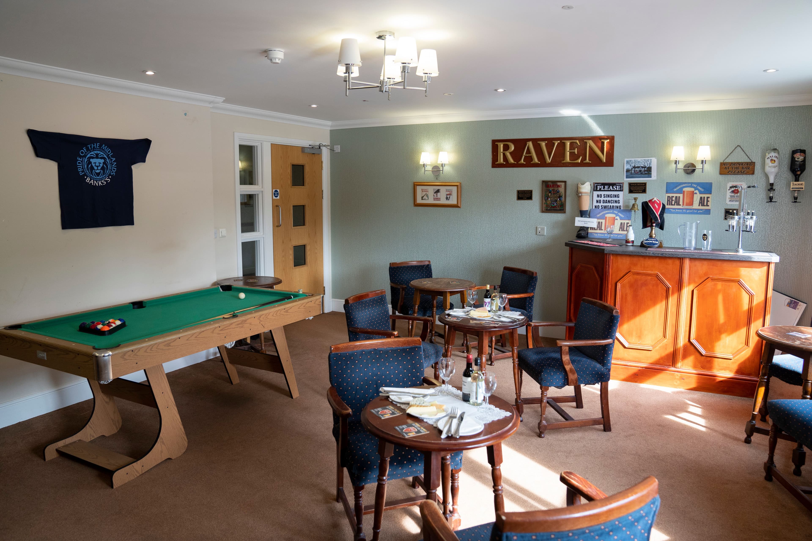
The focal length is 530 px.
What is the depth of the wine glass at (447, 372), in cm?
246.3
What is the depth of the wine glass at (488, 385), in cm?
236.5
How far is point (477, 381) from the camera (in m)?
2.32
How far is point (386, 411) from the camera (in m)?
2.27
